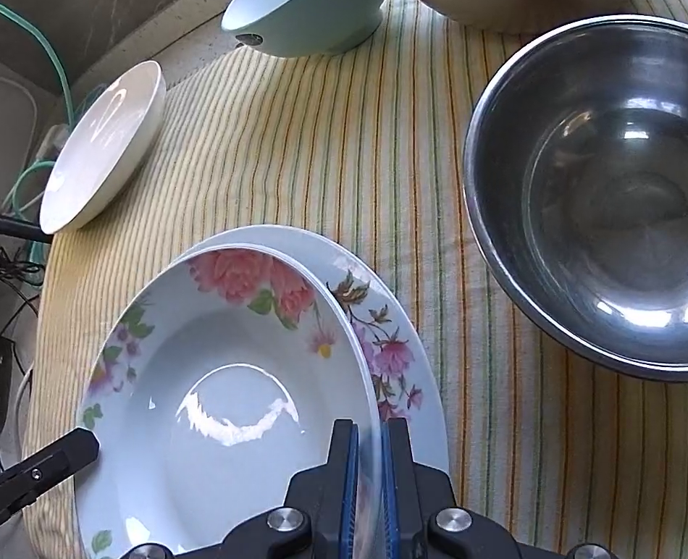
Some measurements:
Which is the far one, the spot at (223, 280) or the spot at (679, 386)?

The spot at (223, 280) is more distant.

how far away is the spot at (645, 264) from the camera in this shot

Somewhere near 11.8 cm.

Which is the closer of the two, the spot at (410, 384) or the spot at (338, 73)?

Looks like the spot at (410, 384).

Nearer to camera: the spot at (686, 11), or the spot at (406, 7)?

The spot at (686, 11) is closer.

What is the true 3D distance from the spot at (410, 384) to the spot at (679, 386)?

Best guess: 9.2 cm.

